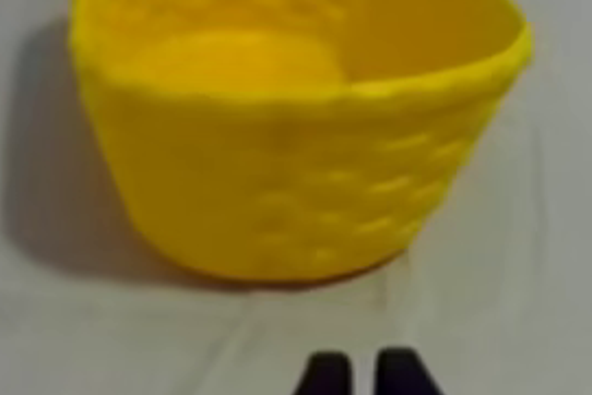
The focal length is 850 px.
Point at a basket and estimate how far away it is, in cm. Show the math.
Pixel: (296, 162)
Edge pixels: (75, 73), (521, 73)
Span in pixels = 521 - 75 = 446 px
Actual span ≈ 17.7 cm
Depth = focal length * actual span / span in pixels = 850 * 17.7 / 446 = 33.7 cm
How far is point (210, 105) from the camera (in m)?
0.295
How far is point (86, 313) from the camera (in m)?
0.349
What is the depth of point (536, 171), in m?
0.474
